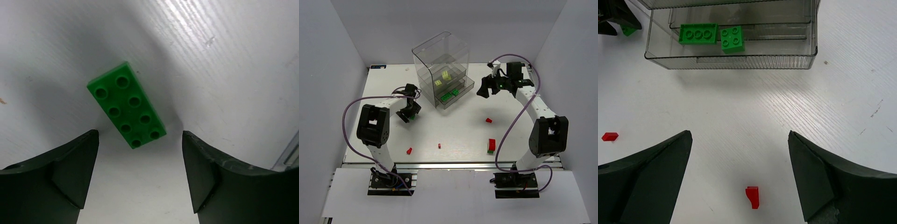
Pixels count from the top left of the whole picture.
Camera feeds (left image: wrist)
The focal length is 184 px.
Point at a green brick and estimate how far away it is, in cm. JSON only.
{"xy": [126, 104], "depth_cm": 13.0}
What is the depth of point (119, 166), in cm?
17.3
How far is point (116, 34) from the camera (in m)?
0.12
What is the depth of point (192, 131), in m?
0.16
